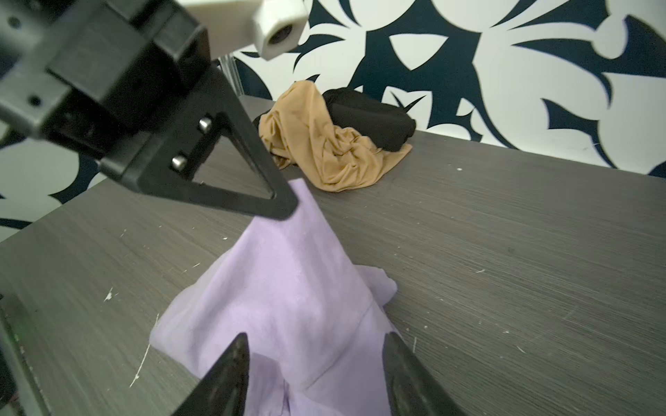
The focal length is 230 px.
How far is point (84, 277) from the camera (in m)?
0.375
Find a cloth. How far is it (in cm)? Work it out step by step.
Position in the image: (338, 158)
Edge pixels: (271, 109), (379, 178)
Apparent size = √((379 − 271)² + (178 − 109)²) = 128 px
Physical size ≈ 24.8 cm
Distance = focal length × physical size ÷ apparent size = 230 × 24.8 ÷ 128 = 44.6 cm
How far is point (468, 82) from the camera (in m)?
0.483
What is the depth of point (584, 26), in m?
0.365
